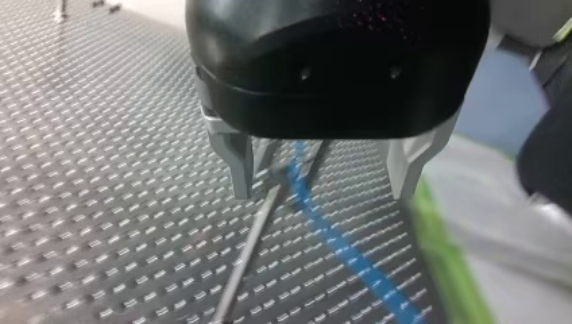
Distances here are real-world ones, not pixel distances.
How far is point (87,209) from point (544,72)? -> The distance is about 51.1 inches.
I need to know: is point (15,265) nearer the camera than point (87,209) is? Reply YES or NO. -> YES
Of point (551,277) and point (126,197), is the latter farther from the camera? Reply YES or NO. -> NO
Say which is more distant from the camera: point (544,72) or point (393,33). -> The more distant is point (544,72).
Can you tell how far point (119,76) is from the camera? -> Close to 20.6 inches.
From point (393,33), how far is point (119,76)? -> 20.3 inches
